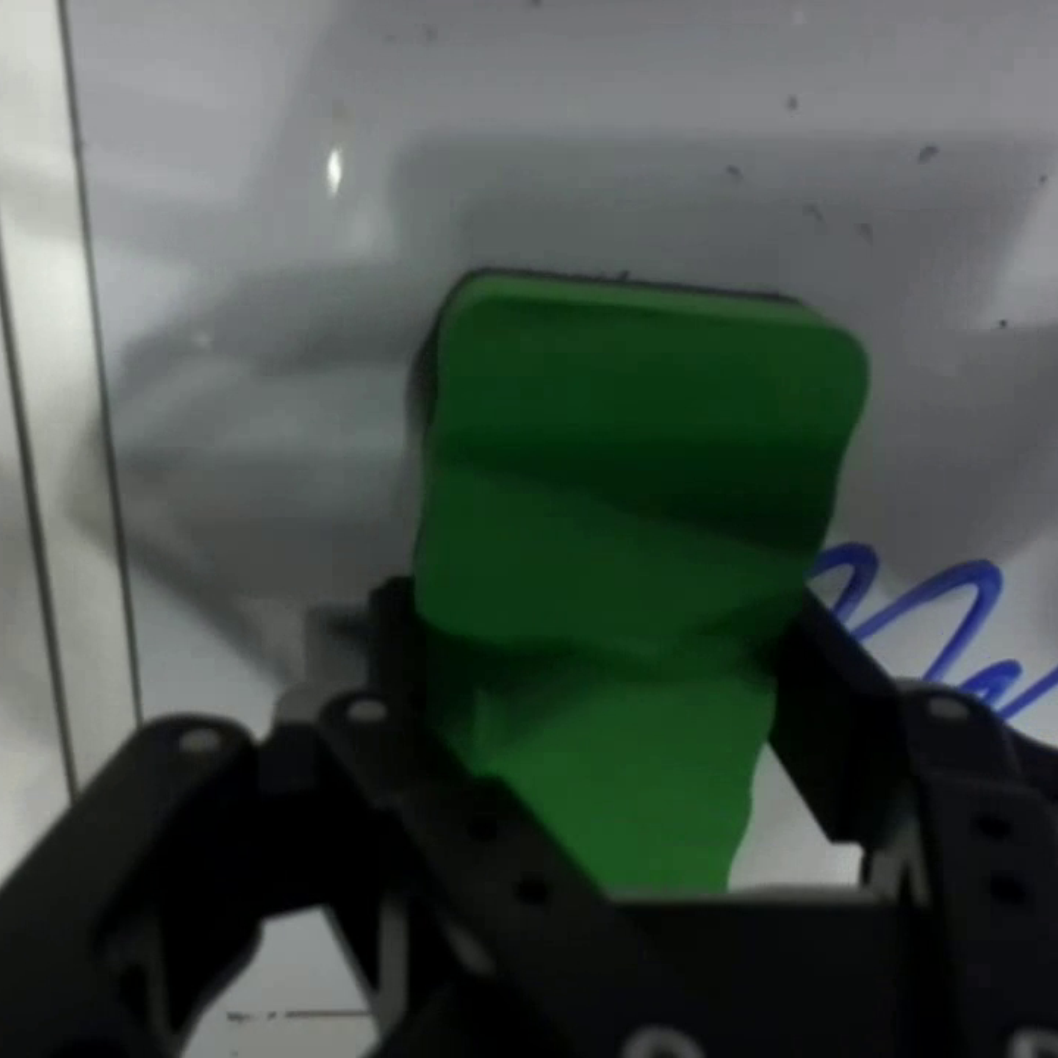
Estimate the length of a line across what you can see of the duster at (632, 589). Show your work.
Real size ≈ 5.3 cm
Endpoints: (413, 568), (798, 605)
Size in the image = √((798 - 413)² + (605 - 568)²) = 387 px
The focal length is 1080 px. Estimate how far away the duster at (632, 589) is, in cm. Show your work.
Distance from the camera = focal length · real size / size in the image = 1080 · 5.3 / 387 = 14.8 cm
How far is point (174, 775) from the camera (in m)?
0.110
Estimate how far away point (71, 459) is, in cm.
16.2
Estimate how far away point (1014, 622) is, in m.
0.175
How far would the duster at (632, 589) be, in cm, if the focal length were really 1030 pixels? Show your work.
Distance from the camera = focal length · real size / size in the image = 1030 · 5.3 / 387 = 14.1 cm
